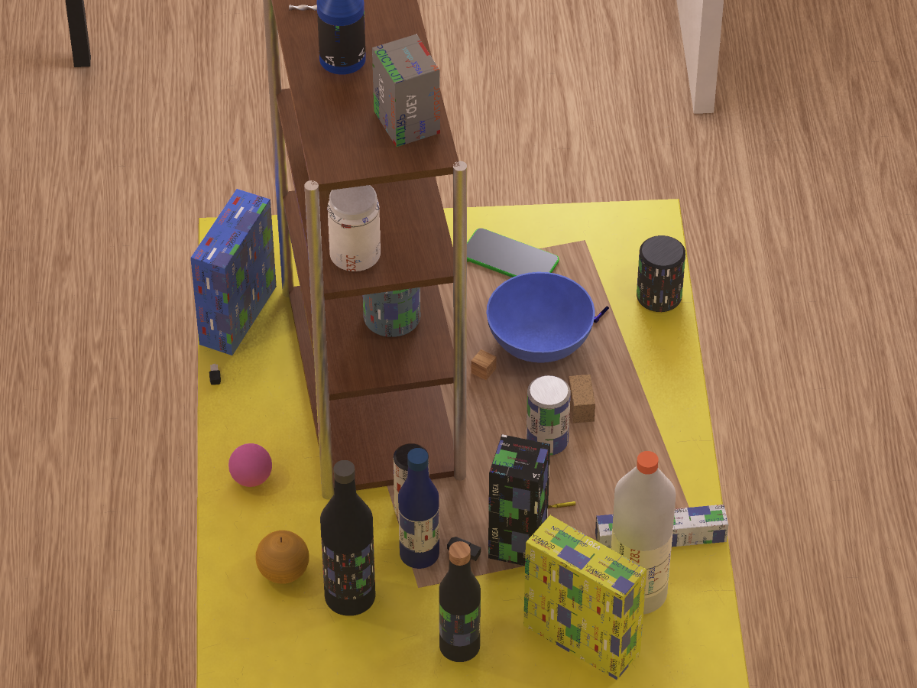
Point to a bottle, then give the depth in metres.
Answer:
[646,524], 4.253 metres

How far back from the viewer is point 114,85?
6.033 meters

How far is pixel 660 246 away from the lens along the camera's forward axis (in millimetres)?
4759

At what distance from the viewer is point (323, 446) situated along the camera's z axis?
446.2cm

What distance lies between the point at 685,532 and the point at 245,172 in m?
1.707

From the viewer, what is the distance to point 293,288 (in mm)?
4828

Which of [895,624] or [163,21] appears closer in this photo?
[895,624]

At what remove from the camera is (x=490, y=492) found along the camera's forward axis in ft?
14.313

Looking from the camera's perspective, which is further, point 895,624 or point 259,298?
point 895,624

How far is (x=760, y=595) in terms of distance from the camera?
518.7 cm

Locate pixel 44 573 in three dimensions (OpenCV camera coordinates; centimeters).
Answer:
(-72.5, 40.3, 521.8)

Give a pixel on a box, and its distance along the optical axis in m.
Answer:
(584, 597), 4.248 m

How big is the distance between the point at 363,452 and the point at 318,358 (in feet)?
1.077

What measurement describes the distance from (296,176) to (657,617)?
0.843 m

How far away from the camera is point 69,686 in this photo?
5.061m

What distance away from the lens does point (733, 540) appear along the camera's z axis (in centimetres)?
526.7

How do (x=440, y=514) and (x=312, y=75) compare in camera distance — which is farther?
(x=440, y=514)

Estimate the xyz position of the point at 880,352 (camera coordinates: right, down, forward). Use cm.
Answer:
(78.8, 1.6, 555.7)

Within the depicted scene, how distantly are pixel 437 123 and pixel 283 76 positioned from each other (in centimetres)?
198.5
